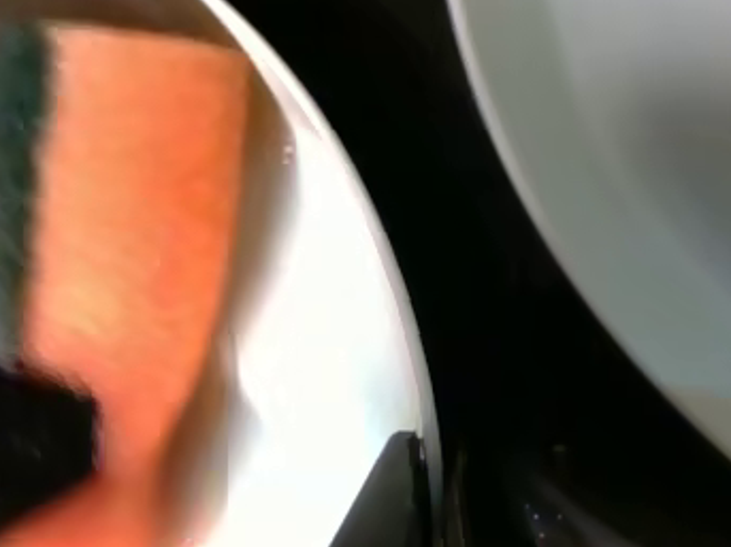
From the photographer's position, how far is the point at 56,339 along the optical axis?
10.3cm

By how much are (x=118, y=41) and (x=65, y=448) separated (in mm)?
58

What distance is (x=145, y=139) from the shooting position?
9.8cm

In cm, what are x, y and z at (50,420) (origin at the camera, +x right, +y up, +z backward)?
(-4.4, -2.1, -10.3)

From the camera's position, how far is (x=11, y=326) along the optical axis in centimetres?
10.3

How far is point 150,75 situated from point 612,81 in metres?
0.06

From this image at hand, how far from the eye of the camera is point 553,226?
0.09 metres

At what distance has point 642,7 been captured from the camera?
8.6 cm

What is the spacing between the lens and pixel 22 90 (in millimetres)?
99

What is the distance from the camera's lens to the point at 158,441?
4.36 inches

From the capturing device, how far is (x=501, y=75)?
90 mm

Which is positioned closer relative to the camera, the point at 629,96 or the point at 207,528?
the point at 629,96

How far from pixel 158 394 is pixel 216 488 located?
23 mm

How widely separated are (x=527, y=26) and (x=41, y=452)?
90 millimetres

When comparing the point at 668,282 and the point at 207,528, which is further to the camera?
the point at 207,528

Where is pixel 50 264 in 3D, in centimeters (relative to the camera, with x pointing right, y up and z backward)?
(-4.4, 0.1, -10.1)

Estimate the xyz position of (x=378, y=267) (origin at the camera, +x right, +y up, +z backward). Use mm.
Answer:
(2, 1, -103)

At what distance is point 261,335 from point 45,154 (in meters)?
0.04

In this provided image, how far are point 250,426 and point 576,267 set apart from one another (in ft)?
0.20

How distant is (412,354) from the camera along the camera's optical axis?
3.94 inches
